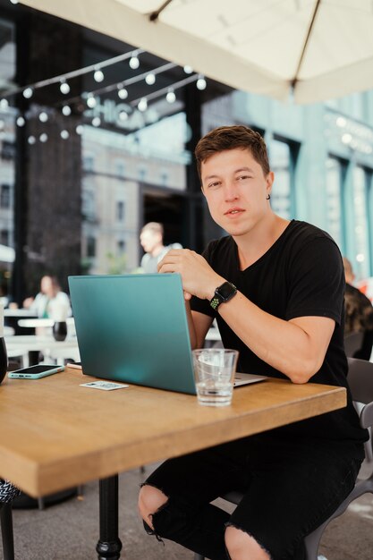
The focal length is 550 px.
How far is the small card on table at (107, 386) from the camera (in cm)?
125.0
